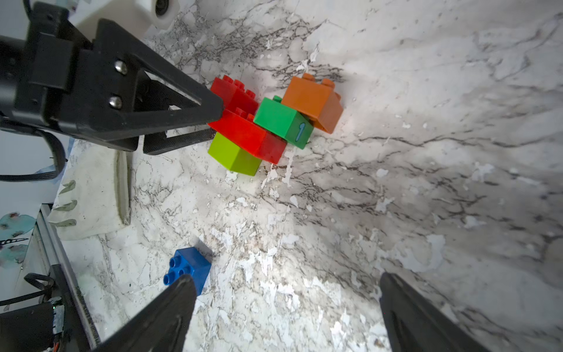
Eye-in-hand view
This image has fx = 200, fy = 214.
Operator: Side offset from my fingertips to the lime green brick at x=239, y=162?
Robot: Left: 0.036 meters.
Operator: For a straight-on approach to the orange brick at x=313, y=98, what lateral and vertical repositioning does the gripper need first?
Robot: Right: 0.019 meters, then up: 0.072 meters.
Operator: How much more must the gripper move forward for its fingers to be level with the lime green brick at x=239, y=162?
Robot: About 0.081 meters.
